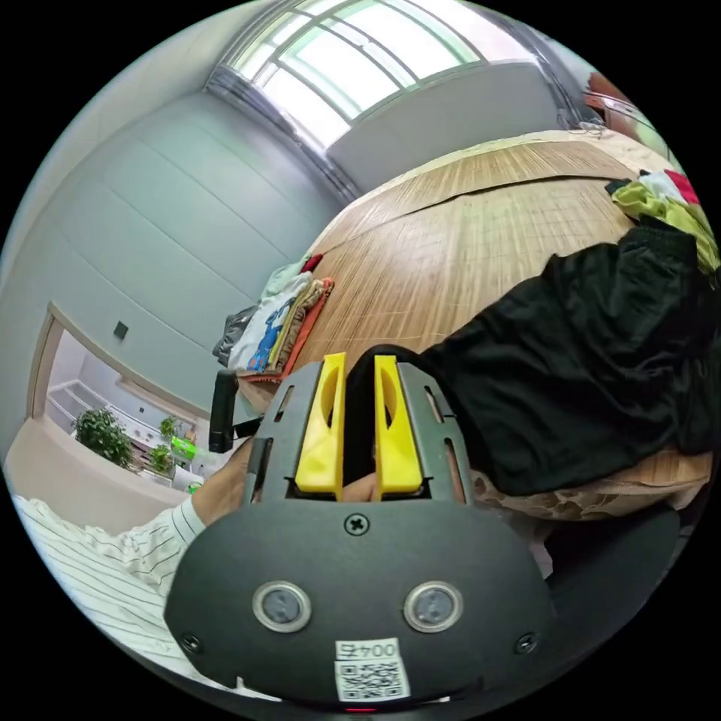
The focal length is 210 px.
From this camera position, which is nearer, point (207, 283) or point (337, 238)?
point (337, 238)

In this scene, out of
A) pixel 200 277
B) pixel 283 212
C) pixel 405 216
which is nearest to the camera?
pixel 405 216

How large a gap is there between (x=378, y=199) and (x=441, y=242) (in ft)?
3.11

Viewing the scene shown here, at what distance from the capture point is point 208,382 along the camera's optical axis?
4.903ft

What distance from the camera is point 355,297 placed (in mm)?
600

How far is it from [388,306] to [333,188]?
2575mm

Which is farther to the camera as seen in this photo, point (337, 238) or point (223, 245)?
point (223, 245)

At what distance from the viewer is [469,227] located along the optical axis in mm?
442

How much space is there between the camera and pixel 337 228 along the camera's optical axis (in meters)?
1.22

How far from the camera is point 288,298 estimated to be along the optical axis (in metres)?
0.68

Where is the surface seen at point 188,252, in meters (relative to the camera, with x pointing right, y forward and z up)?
(-1.489, 1.258, 0.963)

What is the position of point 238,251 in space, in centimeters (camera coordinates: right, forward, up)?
(-114.5, 157.0, 104.8)

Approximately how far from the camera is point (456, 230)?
0.47 m

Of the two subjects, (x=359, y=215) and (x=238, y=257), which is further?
(x=238, y=257)

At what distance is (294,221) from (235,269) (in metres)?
0.88

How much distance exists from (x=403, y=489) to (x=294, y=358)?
0.62 meters

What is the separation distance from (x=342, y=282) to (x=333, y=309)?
139 millimetres

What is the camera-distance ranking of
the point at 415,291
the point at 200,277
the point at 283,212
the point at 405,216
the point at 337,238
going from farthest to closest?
the point at 283,212 → the point at 200,277 → the point at 337,238 → the point at 405,216 → the point at 415,291

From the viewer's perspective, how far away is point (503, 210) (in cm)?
39.0

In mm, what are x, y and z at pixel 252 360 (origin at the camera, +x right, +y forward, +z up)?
(-348, 612, 18)

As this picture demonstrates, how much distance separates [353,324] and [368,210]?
964 mm

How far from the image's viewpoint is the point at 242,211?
4.969 feet

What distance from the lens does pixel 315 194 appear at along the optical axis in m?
1.99
